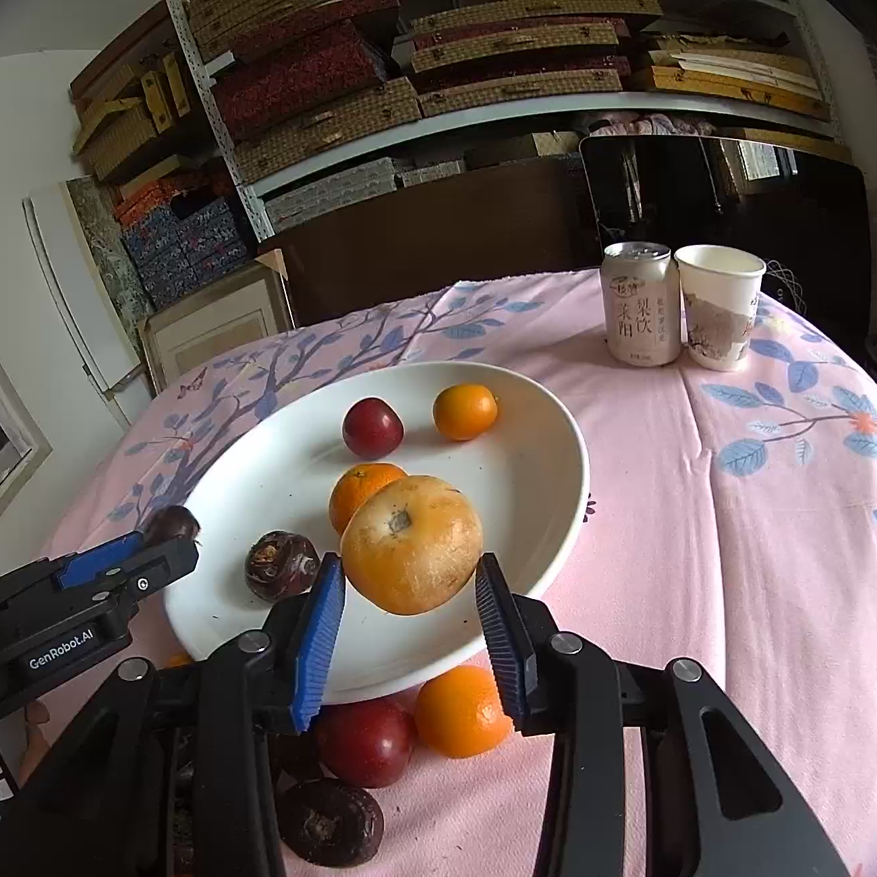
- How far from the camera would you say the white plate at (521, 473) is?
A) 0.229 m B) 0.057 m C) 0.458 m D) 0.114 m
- A
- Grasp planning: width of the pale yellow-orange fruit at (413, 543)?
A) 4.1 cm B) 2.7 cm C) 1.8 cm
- A
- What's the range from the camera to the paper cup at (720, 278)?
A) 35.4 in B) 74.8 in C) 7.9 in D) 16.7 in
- C
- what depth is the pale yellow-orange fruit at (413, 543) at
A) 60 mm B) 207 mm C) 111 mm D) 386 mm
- C
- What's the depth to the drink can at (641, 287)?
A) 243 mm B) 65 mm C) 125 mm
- A
